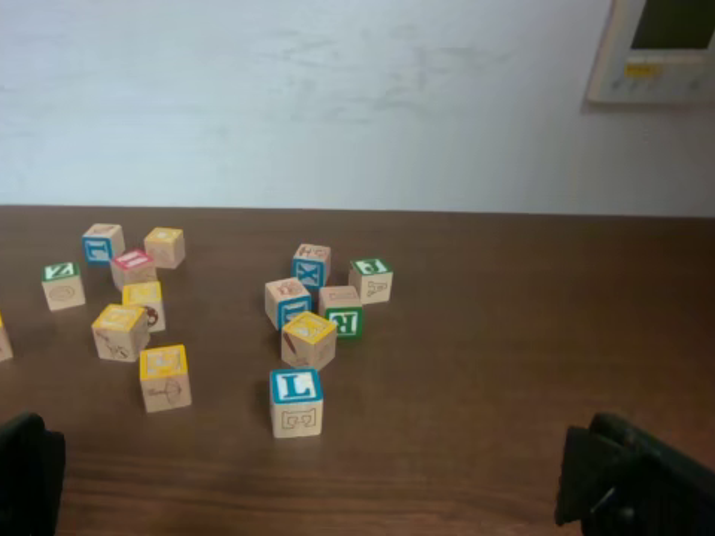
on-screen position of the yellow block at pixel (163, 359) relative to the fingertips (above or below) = above
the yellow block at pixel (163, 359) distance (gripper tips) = 9.8 inches
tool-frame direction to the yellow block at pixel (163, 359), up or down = down
